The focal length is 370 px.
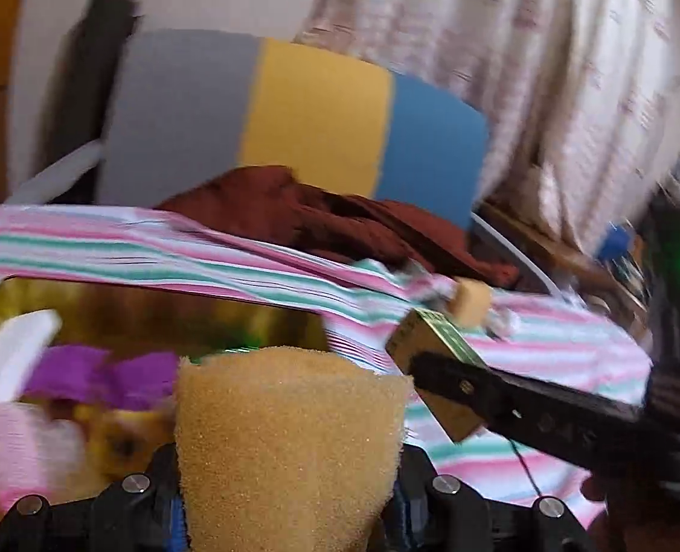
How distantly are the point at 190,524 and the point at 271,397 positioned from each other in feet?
0.12

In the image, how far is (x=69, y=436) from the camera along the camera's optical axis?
0.15 metres

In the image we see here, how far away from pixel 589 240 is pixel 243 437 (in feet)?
6.75

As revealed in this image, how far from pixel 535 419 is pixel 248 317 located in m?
0.23

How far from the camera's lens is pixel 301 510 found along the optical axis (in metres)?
0.07

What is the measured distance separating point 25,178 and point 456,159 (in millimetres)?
1518

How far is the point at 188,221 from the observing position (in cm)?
44.6

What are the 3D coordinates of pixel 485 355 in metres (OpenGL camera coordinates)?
(0.182, -0.093, -0.428)

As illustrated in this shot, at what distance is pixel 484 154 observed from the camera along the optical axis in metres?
1.14

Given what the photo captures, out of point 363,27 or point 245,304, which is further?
point 363,27

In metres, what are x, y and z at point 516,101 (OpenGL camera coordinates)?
(0.660, 0.647, -1.147)

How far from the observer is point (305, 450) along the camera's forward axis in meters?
0.07

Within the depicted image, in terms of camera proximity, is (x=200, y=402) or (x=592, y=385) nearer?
(x=200, y=402)

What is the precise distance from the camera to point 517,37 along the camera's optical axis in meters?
1.04

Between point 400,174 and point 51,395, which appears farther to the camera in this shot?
point 400,174

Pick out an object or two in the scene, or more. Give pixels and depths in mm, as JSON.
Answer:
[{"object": "white bar", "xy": [8, 359], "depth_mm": 172}, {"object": "yellow sponge", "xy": [288, 458], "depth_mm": 66}]

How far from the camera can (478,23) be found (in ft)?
3.38

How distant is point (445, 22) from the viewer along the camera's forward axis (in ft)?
3.44
